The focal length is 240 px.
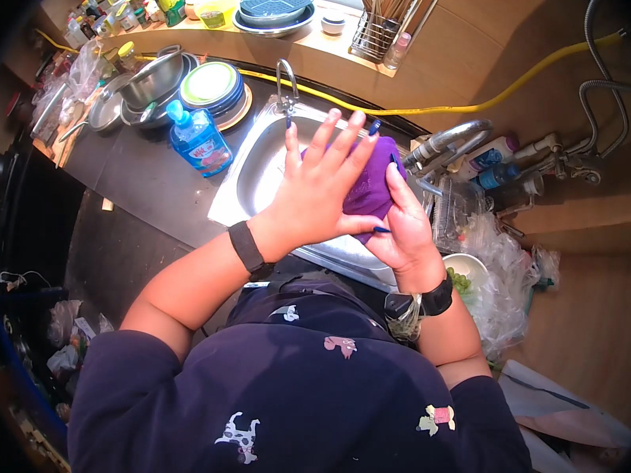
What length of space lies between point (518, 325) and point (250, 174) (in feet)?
2.96

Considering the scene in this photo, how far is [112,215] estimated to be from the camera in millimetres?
1315

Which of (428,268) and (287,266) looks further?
(287,266)

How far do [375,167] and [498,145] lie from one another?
1.691ft

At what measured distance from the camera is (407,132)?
0.70 meters

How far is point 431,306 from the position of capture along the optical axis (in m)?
0.26

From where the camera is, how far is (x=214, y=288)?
240 millimetres

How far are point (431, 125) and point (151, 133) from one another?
90.5 centimetres

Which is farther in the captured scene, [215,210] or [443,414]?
[215,210]

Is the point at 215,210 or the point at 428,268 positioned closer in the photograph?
the point at 428,268

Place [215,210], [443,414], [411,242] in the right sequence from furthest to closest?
[215,210]
[411,242]
[443,414]

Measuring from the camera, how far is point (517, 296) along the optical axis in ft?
1.78

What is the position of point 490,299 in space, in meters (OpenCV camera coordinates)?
(0.513, 0.185, 0.563)

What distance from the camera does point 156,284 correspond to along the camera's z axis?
24.0 centimetres

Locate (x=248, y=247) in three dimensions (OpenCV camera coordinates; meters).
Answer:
(-0.071, 0.011, 0.250)

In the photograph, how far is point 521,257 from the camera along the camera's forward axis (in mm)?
493

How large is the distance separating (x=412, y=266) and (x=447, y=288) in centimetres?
5.7

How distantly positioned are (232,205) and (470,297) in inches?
28.54

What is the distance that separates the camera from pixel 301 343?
0.717ft

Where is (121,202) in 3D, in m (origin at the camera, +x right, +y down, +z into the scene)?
(-0.621, -0.109, 0.588)

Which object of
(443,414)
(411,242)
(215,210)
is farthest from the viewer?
(215,210)

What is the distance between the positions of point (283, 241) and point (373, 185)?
0.11m

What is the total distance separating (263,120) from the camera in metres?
0.66
